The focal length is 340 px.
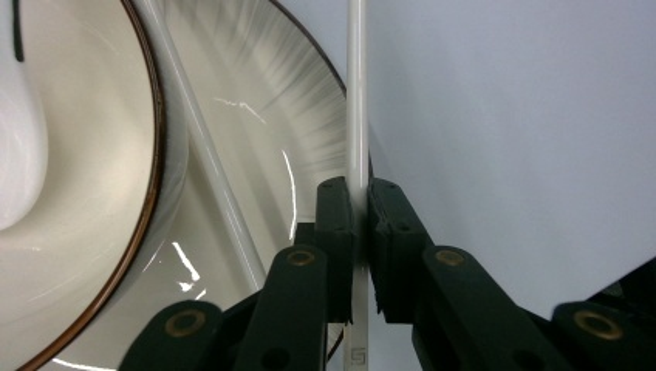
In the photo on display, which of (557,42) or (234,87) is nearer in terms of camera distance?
(234,87)

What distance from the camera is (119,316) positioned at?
0.431ft

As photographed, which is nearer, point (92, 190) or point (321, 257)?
point (321, 257)

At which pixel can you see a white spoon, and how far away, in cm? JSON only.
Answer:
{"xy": [17, 155], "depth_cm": 10.1}

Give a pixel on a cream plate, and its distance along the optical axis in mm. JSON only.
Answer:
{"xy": [265, 116], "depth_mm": 130}

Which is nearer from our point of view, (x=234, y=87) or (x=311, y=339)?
(x=311, y=339)

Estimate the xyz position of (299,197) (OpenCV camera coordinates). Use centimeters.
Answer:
(-1.2, 0.5, 13.9)

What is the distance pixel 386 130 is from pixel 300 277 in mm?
103

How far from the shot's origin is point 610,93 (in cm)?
17.1

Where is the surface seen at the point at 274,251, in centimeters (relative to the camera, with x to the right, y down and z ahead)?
(-2.1, 2.7, 13.7)

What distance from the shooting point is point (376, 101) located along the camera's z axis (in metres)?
0.152

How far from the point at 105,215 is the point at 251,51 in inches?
3.06

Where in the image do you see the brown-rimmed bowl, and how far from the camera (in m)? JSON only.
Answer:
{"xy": [84, 155], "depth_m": 0.117}

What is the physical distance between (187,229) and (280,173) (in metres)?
0.044

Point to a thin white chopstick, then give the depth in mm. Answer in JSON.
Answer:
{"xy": [356, 93], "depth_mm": 94}

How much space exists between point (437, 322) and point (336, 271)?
2.3 cm

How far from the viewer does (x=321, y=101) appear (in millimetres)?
121

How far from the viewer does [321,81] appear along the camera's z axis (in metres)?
0.117

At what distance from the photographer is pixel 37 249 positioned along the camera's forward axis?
11.3 cm

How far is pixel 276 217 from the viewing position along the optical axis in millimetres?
138

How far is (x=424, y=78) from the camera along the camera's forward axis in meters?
0.155
